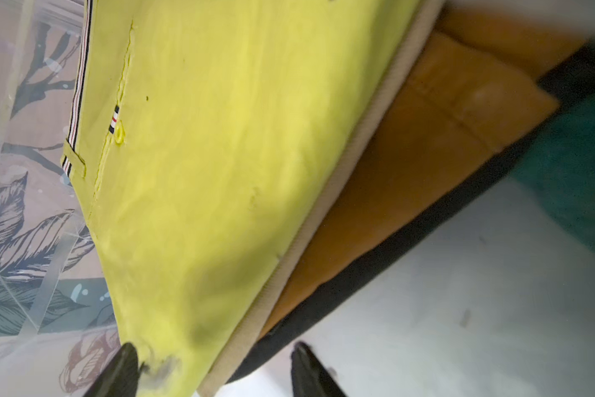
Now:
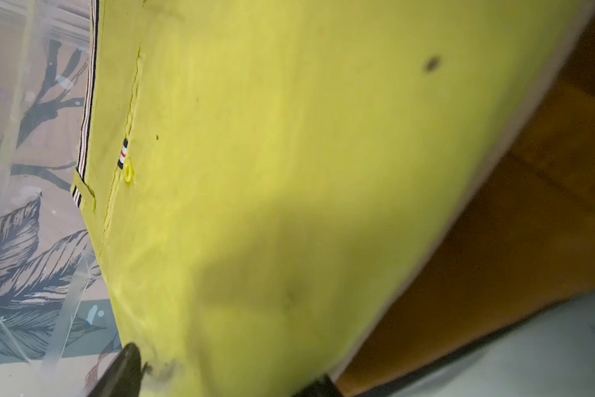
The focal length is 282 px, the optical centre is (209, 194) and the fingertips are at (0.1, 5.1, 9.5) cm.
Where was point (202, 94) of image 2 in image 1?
[187, 53]
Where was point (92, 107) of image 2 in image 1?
[84, 78]
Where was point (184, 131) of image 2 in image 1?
[171, 88]
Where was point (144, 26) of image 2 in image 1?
[137, 1]
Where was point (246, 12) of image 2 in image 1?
out of view
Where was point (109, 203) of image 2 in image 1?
[99, 166]
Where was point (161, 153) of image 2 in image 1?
[150, 111]
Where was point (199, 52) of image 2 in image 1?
[185, 18]
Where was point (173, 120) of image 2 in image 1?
[162, 81]
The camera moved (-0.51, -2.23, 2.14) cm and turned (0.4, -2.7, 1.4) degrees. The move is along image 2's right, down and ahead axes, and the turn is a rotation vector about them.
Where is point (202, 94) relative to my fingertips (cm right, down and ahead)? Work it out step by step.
In image 1: (187, 53)
Lens distortion: small, but non-square pixels can throw off triangulation
Estimated depth ≈ 10.2 cm
Right of the camera ≈ -0.3 cm
Down from the camera ≈ -3.4 cm
Offset = (right, down, depth) − fingertips = (-0.3, -3.4, 10.2) − (0.1, 5.1, 9.5) = (-0.4, -8.5, 0.7) cm
Between the fingers? no
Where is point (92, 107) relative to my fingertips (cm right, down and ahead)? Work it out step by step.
In image 1: (84, 78)
Lens distortion: small, but non-square pixels can throw off triangulation
Estimated depth ≈ 25.3 cm
Right of the camera ≈ -10.6 cm
Down from the camera ≈ -7.3 cm
Offset = (right, down, depth) − fingertips = (-10.6, -7.3, 25.3) − (0.1, 5.1, 9.5) = (-10.7, -12.4, 15.8) cm
Between the fingers? no
